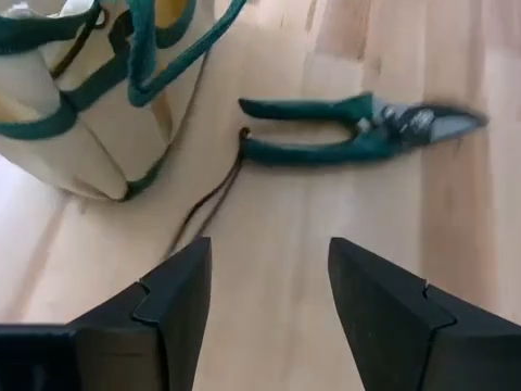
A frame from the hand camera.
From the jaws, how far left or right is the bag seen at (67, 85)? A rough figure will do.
left 0.07 m
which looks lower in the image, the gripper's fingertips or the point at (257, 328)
the point at (257, 328)
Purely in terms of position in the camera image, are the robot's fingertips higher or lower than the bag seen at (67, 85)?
lower
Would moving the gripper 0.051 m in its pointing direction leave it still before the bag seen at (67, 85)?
nope
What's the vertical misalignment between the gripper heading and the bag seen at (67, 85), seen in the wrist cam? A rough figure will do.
up 0.05 m
